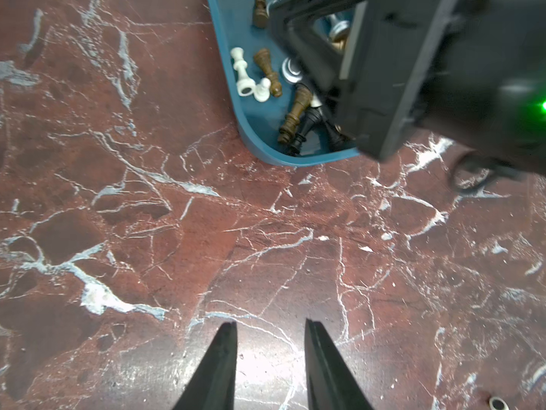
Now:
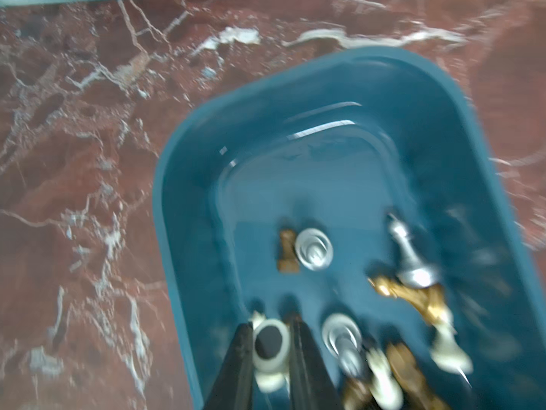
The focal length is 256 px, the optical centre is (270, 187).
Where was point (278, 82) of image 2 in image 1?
out of view
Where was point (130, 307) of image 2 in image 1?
[119, 38]
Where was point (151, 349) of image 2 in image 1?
[139, 73]
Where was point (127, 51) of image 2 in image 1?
out of view
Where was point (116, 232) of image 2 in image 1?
out of view
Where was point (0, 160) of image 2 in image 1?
out of view
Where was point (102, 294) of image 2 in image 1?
[89, 23]
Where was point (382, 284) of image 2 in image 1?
hidden
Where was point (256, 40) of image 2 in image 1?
out of view
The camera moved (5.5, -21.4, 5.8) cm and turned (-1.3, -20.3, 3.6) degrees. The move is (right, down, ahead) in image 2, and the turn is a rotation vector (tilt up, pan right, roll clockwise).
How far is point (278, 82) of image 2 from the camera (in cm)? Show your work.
Same point in image 1: out of view, so can't triangulate
Depth by eye ≈ 13.3 cm
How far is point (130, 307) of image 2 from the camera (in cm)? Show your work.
Same point in image 1: (119, 38)
Lens distortion: small, but non-square pixels can throw off triangulation
Depth by eye ≈ 20.3 cm
